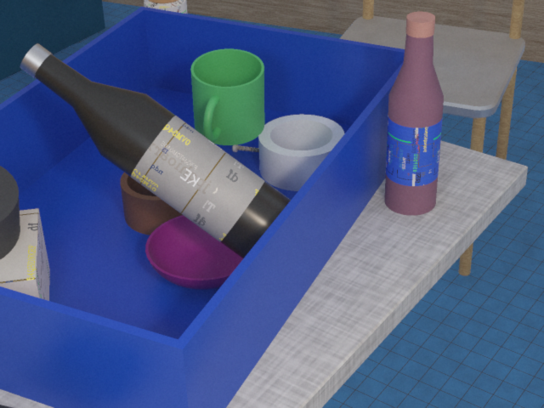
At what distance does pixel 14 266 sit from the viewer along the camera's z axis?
37.70 inches

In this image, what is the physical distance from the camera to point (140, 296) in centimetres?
104.4

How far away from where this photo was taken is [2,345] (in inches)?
35.43

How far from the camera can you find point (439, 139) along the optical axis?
1.125 metres

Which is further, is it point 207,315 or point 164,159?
point 164,159

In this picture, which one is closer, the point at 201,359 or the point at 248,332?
the point at 201,359

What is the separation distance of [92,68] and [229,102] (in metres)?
0.232

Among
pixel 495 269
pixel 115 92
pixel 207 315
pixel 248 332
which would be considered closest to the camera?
pixel 207 315

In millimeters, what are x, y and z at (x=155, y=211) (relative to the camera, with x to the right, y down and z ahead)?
(-128, 8, 1116)

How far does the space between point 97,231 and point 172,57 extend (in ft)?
1.171

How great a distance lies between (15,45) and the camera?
3417mm

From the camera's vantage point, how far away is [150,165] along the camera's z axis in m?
0.973

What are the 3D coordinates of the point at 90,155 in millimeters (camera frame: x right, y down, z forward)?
(-232, -62, 1289)

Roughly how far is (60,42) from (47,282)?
2680 mm

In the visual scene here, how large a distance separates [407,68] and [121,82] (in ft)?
1.493

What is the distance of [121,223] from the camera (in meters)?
1.158

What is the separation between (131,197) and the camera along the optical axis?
1.119 metres
